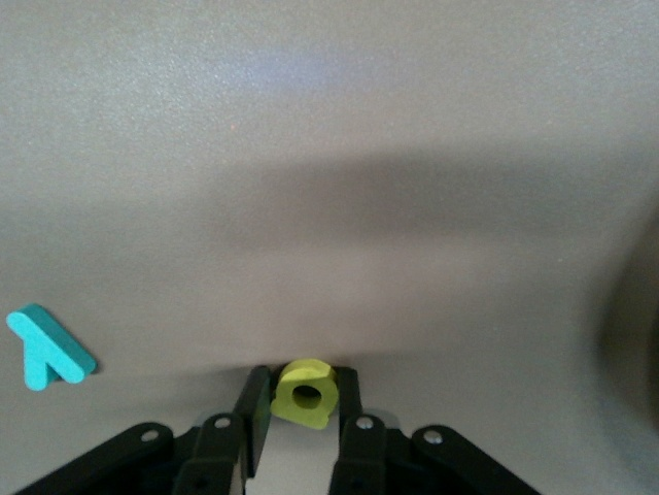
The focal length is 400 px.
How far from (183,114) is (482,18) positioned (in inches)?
4.01

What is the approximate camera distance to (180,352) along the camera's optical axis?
156mm

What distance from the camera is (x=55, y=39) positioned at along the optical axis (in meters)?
0.127

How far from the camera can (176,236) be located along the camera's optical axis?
0.144 metres

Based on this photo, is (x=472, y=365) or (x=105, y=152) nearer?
(x=105, y=152)

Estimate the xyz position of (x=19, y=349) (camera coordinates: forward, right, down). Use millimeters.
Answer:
(156, -124, 40)

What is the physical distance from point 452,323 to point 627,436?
9.2 cm

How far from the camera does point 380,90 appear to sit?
131 millimetres

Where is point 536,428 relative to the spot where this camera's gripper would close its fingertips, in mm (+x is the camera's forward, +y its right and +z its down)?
(0, 96, 15)

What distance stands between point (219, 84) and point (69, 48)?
4.9 cm

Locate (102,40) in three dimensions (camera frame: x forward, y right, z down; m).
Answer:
(0.127, -0.074, -0.067)

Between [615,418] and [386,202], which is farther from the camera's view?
[615,418]

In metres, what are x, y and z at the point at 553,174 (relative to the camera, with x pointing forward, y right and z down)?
(0.138, 0.077, -0.026)

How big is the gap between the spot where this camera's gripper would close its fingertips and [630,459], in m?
0.140

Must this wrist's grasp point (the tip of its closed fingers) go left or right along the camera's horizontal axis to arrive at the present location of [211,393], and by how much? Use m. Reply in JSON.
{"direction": "left", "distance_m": 0.038}

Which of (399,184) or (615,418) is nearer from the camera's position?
(399,184)

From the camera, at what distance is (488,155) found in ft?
0.447

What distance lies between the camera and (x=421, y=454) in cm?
10.4

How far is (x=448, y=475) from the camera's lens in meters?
0.096

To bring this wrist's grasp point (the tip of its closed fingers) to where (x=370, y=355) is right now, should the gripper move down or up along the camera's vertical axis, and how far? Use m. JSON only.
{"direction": "up", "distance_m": 0.018}

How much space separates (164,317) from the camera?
0.499 feet

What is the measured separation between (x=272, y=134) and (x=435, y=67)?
0.058m

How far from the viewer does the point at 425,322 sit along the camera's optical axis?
0.152 metres

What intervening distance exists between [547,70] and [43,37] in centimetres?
16.4

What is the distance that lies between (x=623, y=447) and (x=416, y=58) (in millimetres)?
177
